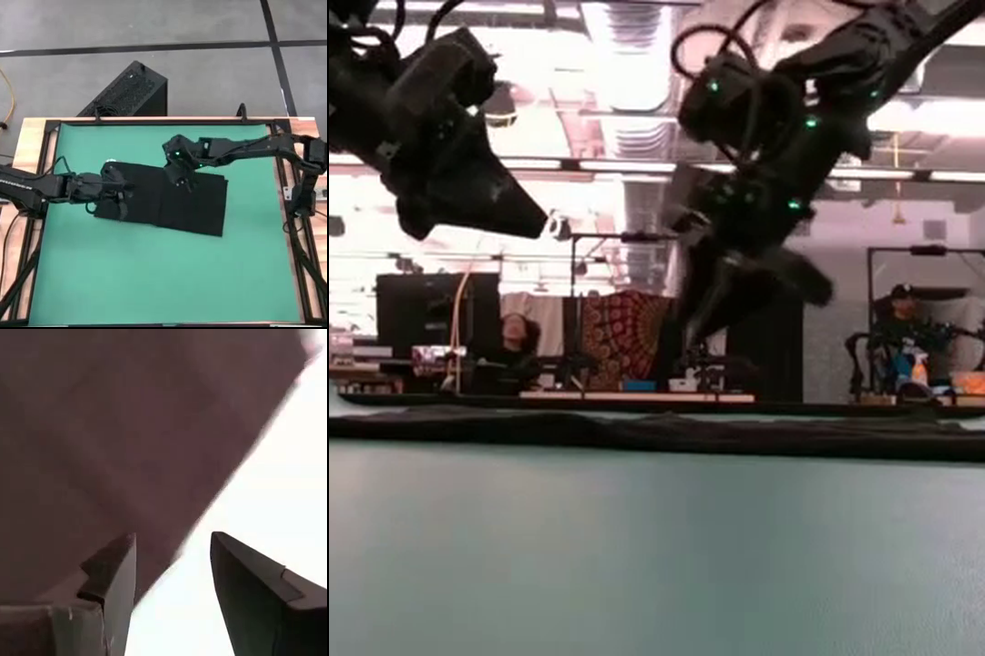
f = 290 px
how far till the fingertips are even with the towel at pixel (32, 447) 6.1 cm
Side offset from my fingertips to the towel at pixel (32, 447)? 7.2 cm to the left
